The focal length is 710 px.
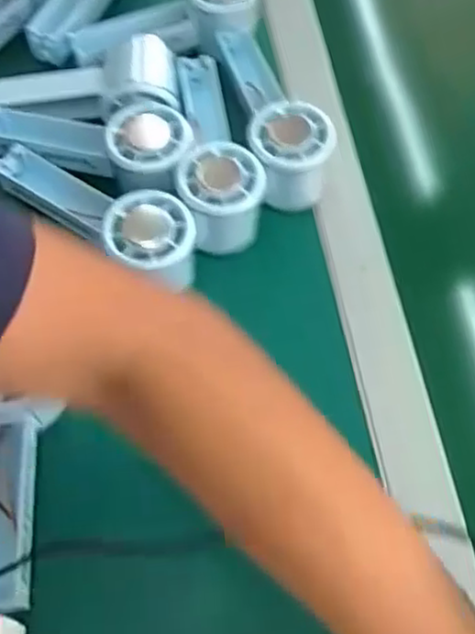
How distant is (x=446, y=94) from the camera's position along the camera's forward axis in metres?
1.48

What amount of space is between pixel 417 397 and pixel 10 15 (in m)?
0.43

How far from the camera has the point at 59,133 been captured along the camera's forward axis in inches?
19.63

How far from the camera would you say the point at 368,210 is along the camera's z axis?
0.47m

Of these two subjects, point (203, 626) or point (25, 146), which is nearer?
point (203, 626)

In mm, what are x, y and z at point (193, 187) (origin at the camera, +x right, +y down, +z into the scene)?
(-28, -85, 455)

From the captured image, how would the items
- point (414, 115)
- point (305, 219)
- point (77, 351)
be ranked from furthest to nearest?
point (414, 115) > point (305, 219) > point (77, 351)

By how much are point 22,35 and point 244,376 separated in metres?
0.41

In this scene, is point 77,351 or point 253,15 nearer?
point 77,351

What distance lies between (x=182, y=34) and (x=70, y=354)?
0.36 meters

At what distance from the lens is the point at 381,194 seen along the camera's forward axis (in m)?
1.68

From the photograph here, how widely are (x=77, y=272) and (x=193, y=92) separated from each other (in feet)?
1.05

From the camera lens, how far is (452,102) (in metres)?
1.47

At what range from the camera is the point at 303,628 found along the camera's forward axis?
1.374 ft

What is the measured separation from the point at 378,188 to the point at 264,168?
4.201 ft

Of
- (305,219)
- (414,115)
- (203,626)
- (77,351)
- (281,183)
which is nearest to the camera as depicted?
(77,351)

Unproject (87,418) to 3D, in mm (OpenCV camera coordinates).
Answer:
(-95, 64, 458)

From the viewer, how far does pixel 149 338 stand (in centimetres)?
27.8

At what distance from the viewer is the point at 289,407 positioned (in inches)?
11.43

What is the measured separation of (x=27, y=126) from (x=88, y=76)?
0.198ft

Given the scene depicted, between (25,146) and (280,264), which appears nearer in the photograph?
(25,146)

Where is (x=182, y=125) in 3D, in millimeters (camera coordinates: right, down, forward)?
(-37, -131, 474)

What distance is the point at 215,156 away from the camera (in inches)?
18.13
